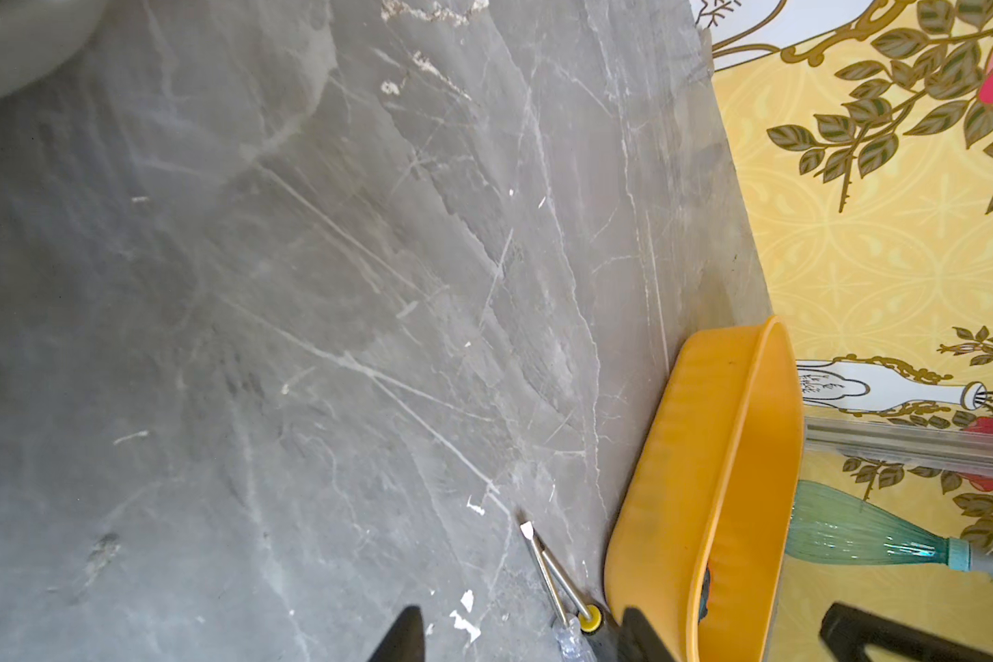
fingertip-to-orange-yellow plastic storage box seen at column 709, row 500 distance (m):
0.202
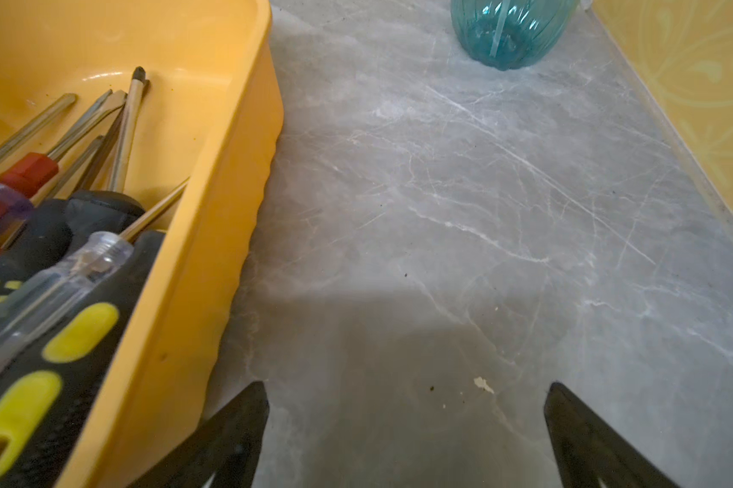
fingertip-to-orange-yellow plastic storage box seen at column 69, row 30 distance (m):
0.269
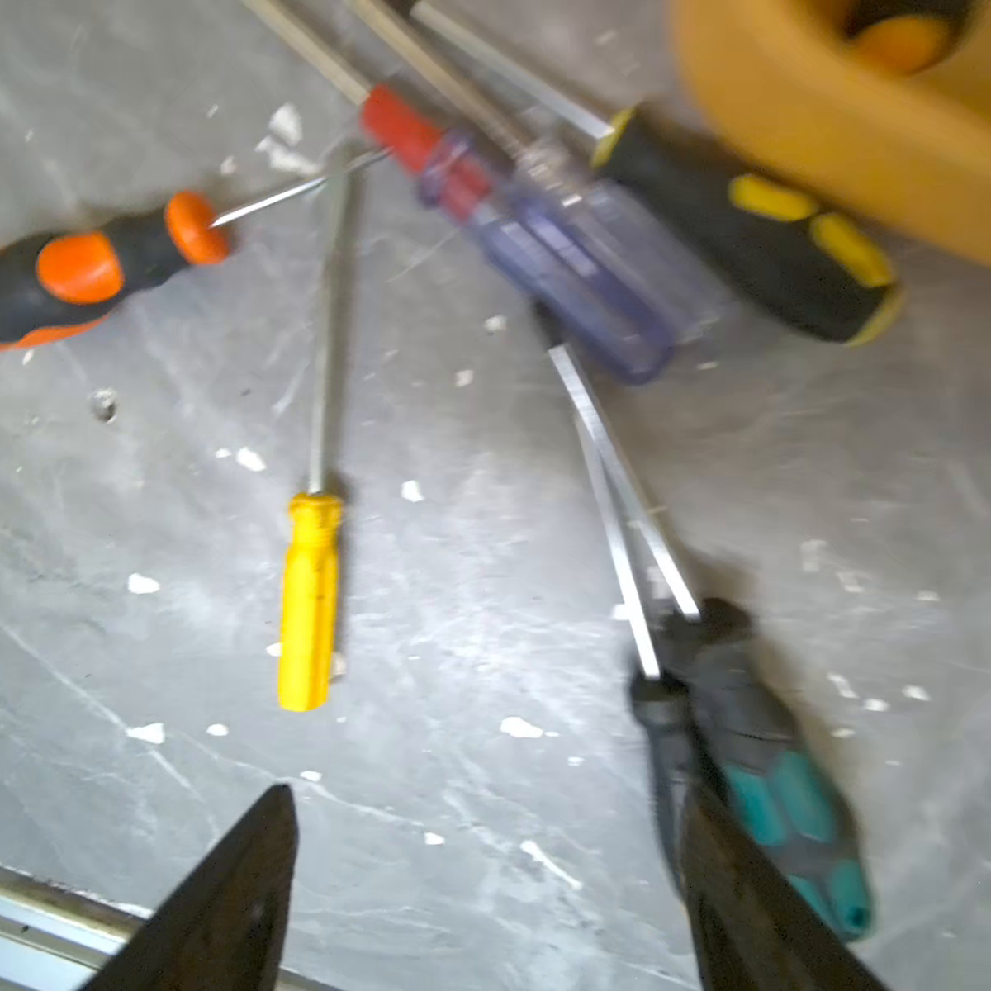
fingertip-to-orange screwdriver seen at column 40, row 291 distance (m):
0.171
